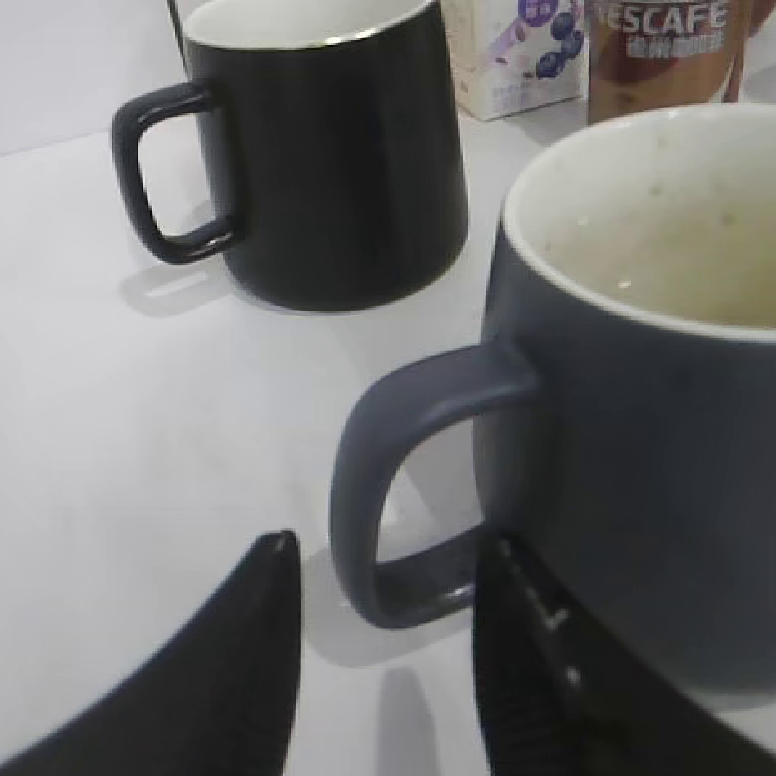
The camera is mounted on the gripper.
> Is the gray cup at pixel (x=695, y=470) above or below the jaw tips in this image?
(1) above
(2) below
1
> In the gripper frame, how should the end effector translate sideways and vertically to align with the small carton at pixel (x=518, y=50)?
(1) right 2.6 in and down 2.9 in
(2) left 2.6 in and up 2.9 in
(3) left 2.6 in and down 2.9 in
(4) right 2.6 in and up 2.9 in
4
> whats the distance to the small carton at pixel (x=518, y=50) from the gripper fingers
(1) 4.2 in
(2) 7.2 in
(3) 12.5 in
3
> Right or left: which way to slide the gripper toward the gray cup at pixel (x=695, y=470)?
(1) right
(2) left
1
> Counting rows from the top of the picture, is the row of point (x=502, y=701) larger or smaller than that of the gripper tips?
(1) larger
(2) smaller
1
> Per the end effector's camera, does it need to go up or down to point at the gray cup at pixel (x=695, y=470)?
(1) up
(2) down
1
